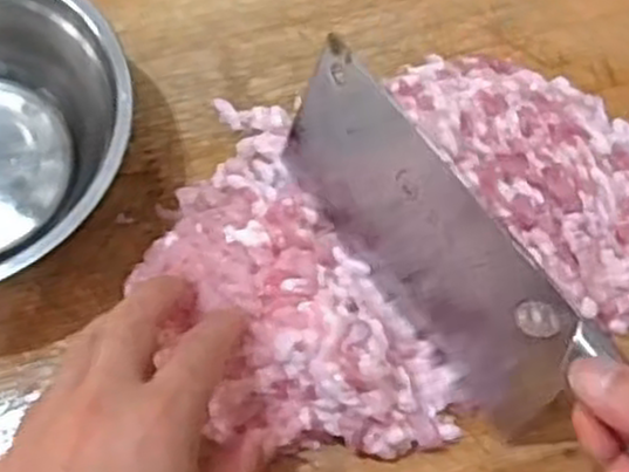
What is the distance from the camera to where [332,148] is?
44.9cm

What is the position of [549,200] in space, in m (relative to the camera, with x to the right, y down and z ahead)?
(0.118, -0.017, 0.459)

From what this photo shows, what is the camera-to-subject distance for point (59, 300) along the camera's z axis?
1.501 ft

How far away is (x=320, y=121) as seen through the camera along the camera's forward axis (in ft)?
1.468

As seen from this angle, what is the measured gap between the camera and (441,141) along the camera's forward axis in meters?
0.477

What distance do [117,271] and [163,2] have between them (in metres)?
0.167

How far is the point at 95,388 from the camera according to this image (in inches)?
13.80

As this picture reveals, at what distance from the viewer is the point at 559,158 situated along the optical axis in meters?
0.472

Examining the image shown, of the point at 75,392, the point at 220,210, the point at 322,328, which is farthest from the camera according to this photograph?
the point at 220,210

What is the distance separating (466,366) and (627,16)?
236mm

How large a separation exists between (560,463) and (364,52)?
243 millimetres

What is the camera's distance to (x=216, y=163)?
0.486m

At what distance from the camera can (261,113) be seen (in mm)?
492

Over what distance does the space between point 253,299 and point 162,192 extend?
0.314 feet

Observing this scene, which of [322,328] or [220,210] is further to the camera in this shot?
[220,210]

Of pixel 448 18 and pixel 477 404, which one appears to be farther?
pixel 448 18

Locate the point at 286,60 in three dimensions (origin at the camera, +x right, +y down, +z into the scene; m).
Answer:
(-0.015, -0.096, 0.511)

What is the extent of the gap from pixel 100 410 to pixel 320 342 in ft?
0.350

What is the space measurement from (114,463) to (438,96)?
0.863 feet

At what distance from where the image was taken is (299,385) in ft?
1.348

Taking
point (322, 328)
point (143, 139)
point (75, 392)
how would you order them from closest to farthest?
point (75, 392) → point (322, 328) → point (143, 139)

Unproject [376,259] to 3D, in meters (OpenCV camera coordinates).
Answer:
(0.031, 0.012, 0.454)

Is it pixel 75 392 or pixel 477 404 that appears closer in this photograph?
pixel 75 392
